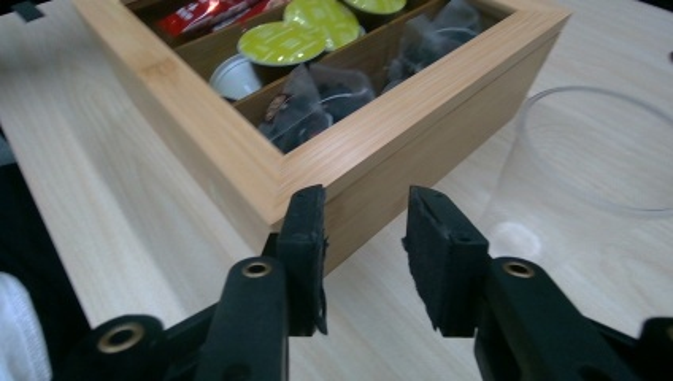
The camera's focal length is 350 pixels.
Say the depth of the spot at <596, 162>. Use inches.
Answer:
around 7.0 in
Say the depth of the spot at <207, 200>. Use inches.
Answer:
around 9.3 in
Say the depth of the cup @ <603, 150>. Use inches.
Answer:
around 6.7 in
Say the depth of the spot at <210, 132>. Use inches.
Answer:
around 6.0 in
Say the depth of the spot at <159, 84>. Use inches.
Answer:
around 6.7 in
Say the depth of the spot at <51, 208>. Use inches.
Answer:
around 9.2 in
